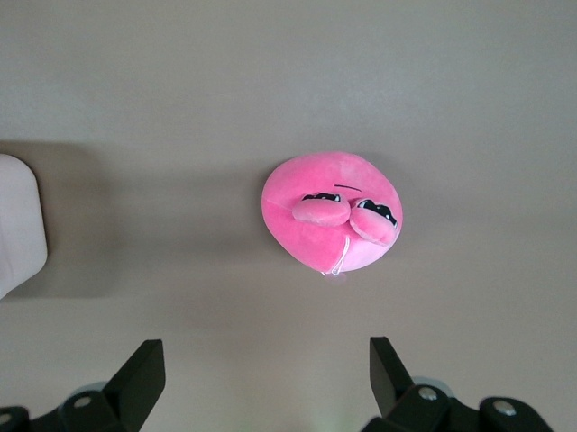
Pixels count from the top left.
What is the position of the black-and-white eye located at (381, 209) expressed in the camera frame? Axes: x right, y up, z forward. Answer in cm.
(10.0, 0.9, 38.4)
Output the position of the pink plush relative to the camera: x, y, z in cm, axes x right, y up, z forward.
(4.4, 0.6, 35.6)
